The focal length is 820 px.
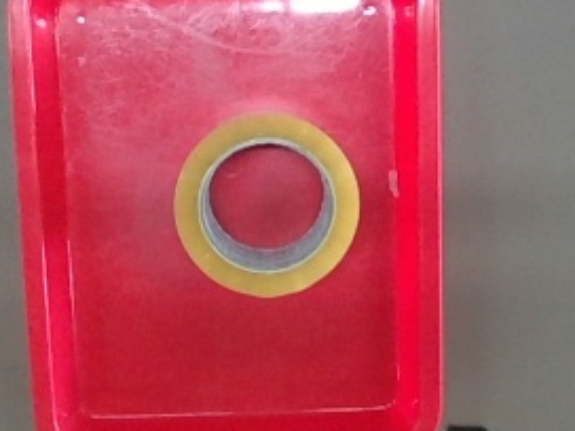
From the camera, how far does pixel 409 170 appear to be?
1.747ft

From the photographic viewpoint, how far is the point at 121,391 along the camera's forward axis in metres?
0.568

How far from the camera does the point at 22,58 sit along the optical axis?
1.631ft

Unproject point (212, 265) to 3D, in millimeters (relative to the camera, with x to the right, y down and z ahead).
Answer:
(-46, 30, 502)

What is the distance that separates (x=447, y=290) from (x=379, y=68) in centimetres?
15.7

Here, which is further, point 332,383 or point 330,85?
point 332,383

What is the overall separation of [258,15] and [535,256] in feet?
0.808

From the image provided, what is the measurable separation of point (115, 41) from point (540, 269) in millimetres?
323

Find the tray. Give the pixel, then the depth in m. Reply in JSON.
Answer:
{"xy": [115, 358], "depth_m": 0.564}

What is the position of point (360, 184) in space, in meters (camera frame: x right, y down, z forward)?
(0.048, -0.021, 0.546)

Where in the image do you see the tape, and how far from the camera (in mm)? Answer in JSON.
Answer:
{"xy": [265, 203], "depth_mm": 548}

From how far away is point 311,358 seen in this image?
0.568m

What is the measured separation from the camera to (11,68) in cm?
49.9

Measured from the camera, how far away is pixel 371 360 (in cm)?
56.9

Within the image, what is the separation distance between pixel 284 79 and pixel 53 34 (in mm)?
152

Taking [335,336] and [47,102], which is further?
[335,336]

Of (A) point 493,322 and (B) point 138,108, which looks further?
(A) point 493,322

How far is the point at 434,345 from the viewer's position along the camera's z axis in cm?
54.3

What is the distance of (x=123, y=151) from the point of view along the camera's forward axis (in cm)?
53.8
